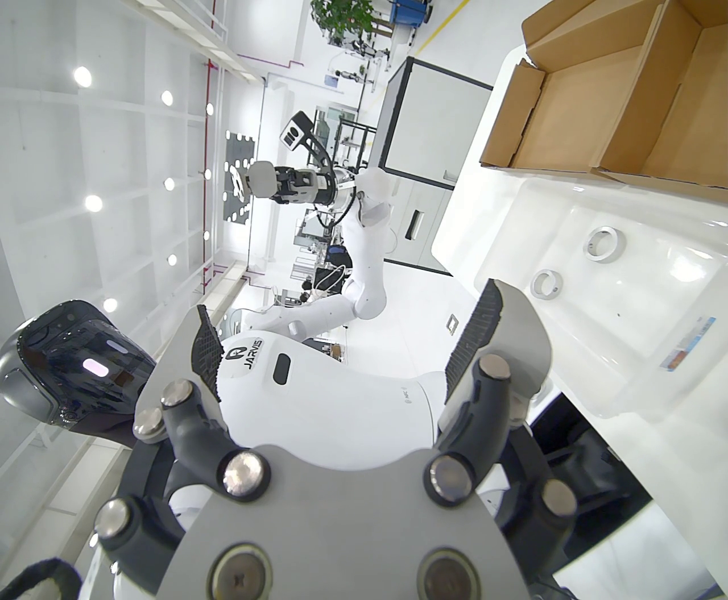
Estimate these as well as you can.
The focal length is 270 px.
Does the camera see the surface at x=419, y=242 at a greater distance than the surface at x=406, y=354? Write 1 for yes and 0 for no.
0
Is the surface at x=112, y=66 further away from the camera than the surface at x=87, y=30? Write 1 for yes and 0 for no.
1
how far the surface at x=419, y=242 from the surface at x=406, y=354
2.13 metres
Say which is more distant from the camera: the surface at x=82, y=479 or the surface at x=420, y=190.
the surface at x=82, y=479
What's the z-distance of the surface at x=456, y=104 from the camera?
0.95 metres
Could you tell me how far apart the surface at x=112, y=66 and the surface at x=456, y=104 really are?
4.62 metres
